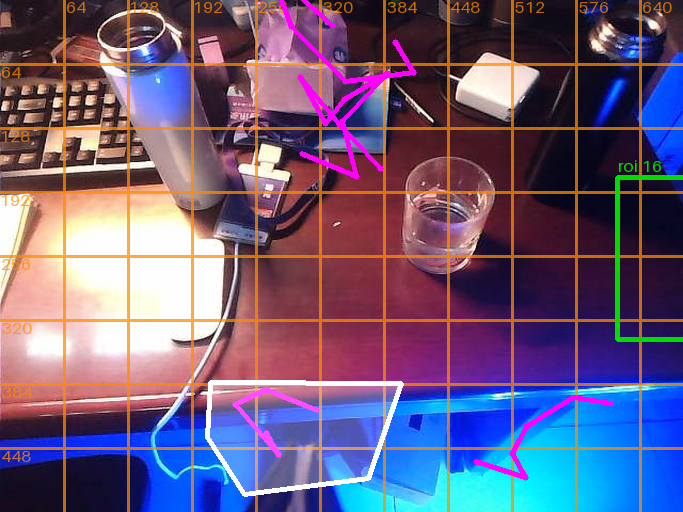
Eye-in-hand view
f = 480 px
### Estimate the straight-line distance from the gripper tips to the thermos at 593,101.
about 42.8 cm

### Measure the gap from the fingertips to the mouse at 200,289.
about 41.1 cm

